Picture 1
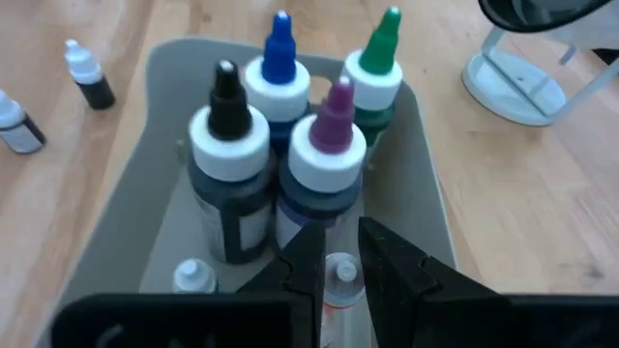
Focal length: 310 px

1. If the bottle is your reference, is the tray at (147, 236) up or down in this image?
down
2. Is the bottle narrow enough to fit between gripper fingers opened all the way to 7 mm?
nope
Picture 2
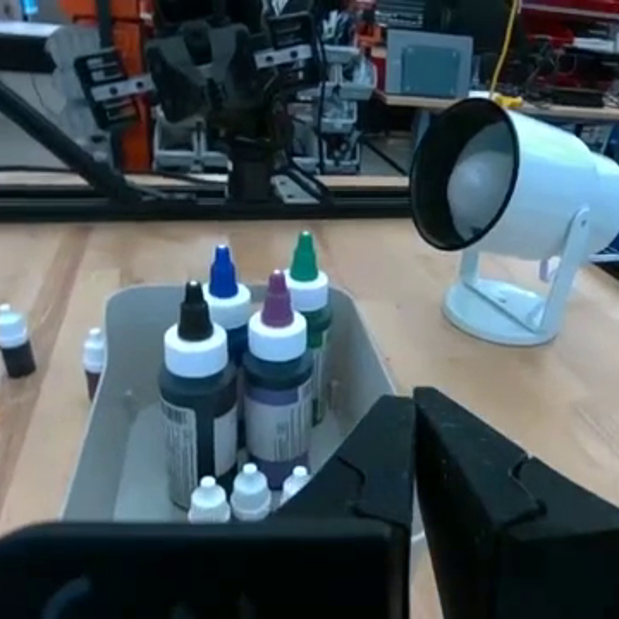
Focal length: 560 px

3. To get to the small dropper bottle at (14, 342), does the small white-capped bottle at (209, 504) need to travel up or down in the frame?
up
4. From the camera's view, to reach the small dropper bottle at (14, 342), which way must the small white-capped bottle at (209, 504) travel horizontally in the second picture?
left
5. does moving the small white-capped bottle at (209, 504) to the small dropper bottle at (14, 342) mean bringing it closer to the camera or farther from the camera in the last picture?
farther
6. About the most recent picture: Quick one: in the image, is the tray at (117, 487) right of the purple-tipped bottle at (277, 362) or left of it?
left
